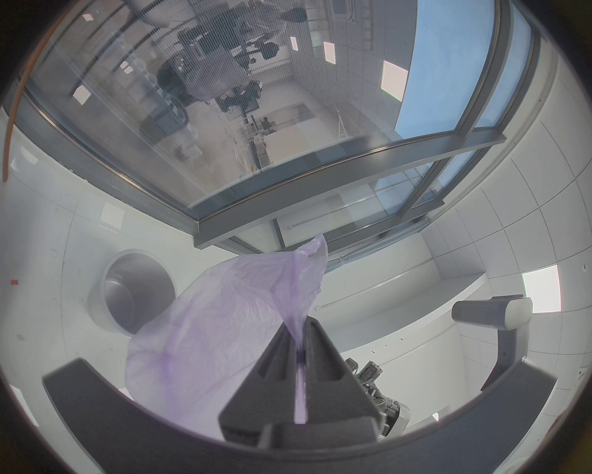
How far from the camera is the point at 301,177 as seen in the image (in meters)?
0.822

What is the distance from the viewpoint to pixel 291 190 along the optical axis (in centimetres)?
80.9

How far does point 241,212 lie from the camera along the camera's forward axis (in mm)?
824
